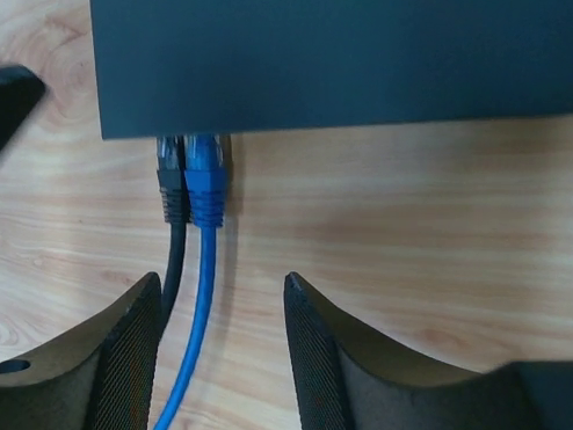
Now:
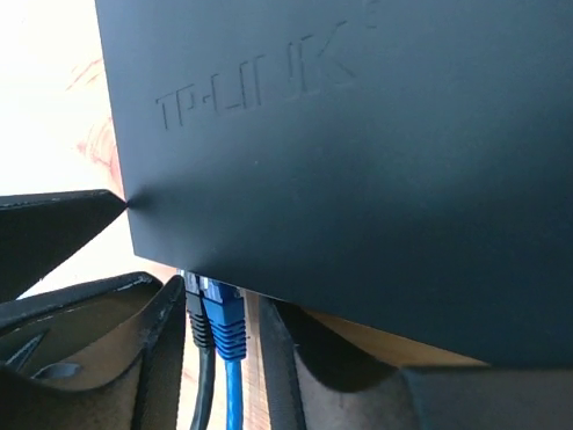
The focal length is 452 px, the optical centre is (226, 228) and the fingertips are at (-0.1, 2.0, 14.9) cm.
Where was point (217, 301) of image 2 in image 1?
[203, 170]
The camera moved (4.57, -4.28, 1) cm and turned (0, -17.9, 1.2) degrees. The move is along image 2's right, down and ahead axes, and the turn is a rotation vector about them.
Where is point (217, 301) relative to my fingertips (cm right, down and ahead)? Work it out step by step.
Same point in image 1: (203, 170)
Lens distortion: small
With the camera's turn undone = (203, 170) rotated by (0, 17.9, -1.2) degrees = (346, 167)
Disparity in y = 167 - 301 = -134 px
Pixels from centre = 167 - 228 = -61 px
Depth = (focal length × move down - pixels from centre × move ahead) / disparity = (452 × (-4.28) - (-61) × 1) / (-134) = (-1934.56 - (-61)) / (-134) = -1873.56 / (-134) = 14.0 cm
Right of the camera = (x - centre x) × depth / focal length = (217 - 226) × 14.0 / 452 = -0.3 cm
Down from the camera = (y - centre y) × depth / focal length = (301 - 228) × 14.0 / 452 = 2.3 cm
From the fingertips = (right, down, depth) - fingertips = (-0.3, 2.3, 14.0) - (-0.1, 2.0, 14.9) = (-0.2, 0.3, -0.9) cm
Would the fingertips close on that exact spot? yes
